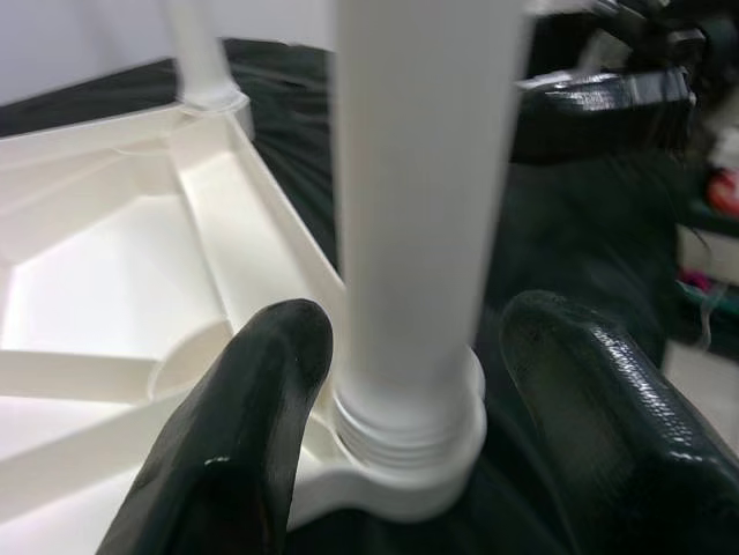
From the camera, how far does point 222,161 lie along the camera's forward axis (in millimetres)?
351

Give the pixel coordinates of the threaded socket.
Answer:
(404, 444)

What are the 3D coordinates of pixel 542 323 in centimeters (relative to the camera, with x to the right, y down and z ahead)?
(3.0, 0.8, 8.5)

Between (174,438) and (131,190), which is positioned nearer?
(174,438)

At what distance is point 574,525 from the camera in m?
0.071

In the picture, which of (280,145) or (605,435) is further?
(280,145)

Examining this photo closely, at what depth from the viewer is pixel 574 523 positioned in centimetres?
7.1

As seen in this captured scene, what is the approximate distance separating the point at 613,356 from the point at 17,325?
0.275 metres

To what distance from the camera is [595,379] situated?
0.214 feet

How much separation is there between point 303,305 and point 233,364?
0.028m

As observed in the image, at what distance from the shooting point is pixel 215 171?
1.106ft

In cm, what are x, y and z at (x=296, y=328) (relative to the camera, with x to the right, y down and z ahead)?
(-1.5, 1.0, 8.6)

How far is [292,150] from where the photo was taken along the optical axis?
1.319 feet

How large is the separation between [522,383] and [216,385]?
0.191ft

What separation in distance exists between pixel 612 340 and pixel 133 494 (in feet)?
0.231

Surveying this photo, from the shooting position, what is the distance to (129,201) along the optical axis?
1.063 feet

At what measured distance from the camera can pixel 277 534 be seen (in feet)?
0.212

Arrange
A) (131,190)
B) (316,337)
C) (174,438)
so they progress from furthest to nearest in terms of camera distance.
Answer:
(131,190)
(316,337)
(174,438)
